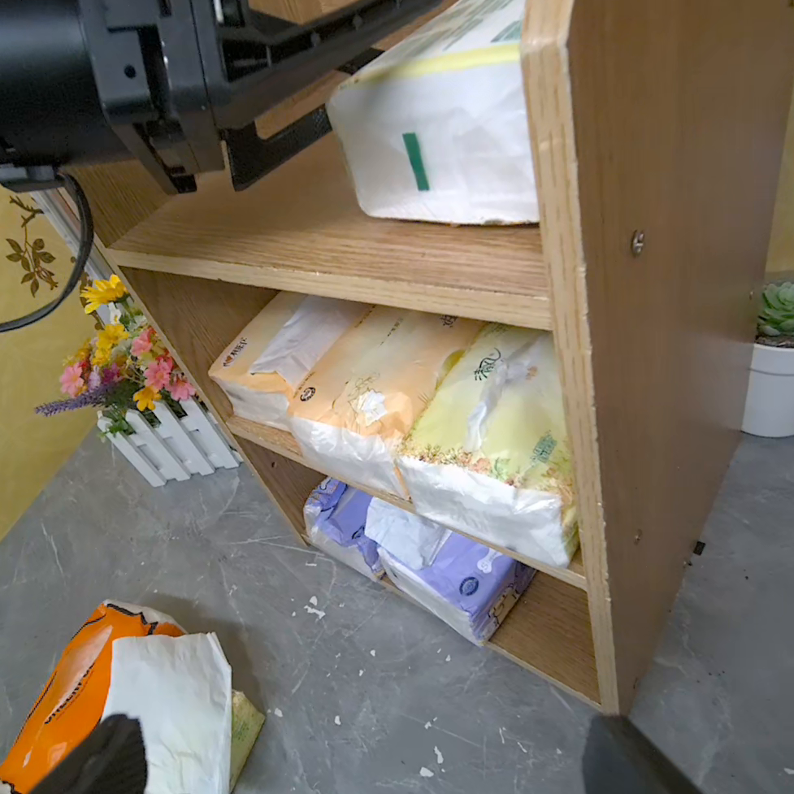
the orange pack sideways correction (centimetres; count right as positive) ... -22.6
